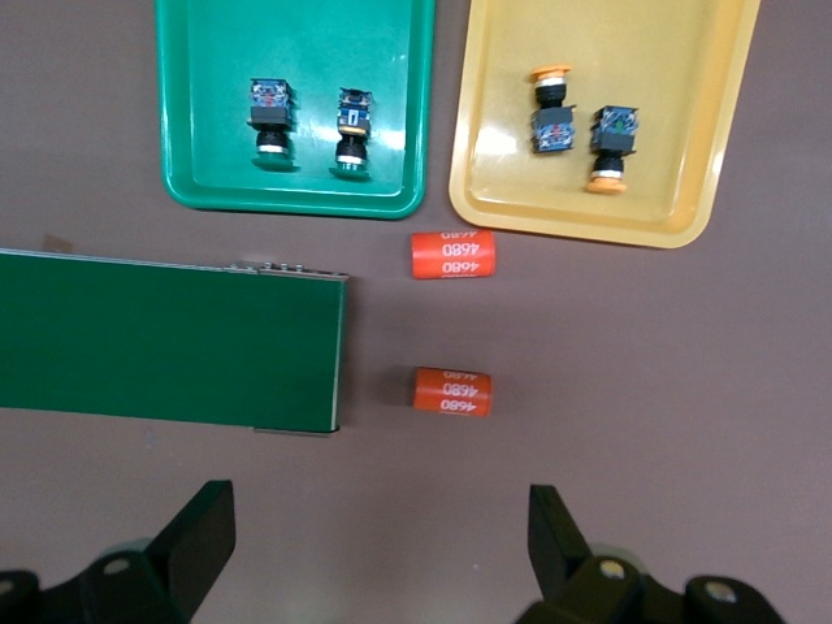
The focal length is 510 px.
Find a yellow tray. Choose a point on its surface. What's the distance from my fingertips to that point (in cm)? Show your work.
Where the fingertips would meet: at (386, 497), depth ≈ 16.4 cm
Yellow tray: at (666, 59), depth ≈ 49.4 cm
Forward = object depth − fingertip depth = 49.4 − 16.4 = 33.0 cm
Right of the fingertips ≈ 25.6 cm
Down from the fingertips ≈ -31.3 cm
Total distance = √(forward² + right² + down²) = √(33.0² + 25.6² + (-31.3)²) = 52.2 cm
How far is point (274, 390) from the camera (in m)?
0.480
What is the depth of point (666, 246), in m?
0.512
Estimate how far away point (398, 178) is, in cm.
51.2
